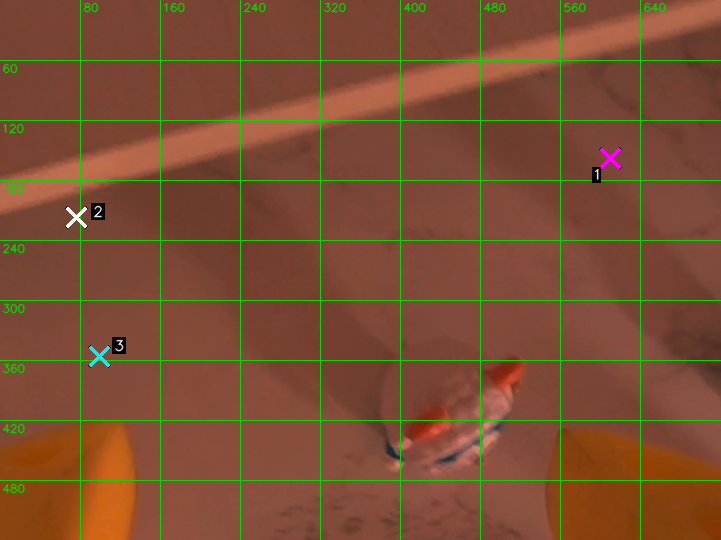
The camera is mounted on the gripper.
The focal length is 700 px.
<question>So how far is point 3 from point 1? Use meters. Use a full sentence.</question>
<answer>The Euclidean distance from point 3 to point 1 measures 0.168 m.</answer>
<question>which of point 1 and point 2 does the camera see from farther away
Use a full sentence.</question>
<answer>Between point 1 and point 2, the greater distance from the camera belongs to point 1.</answer>
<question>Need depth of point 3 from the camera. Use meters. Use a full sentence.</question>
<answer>The depth of point 3 is 0.187 m.</answer>
